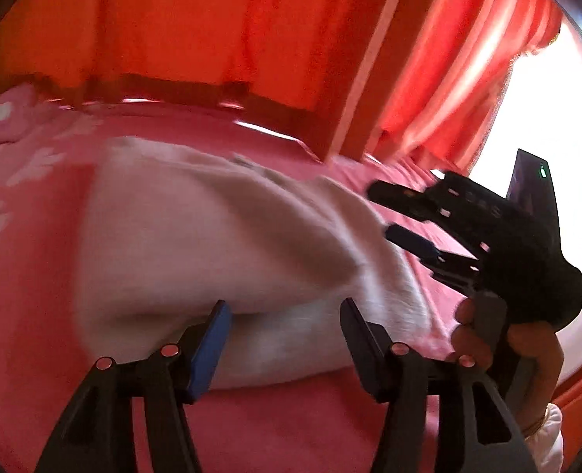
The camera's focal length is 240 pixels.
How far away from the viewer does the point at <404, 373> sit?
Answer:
approx. 6.2 cm
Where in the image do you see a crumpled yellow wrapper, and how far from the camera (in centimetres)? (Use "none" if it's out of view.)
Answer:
none
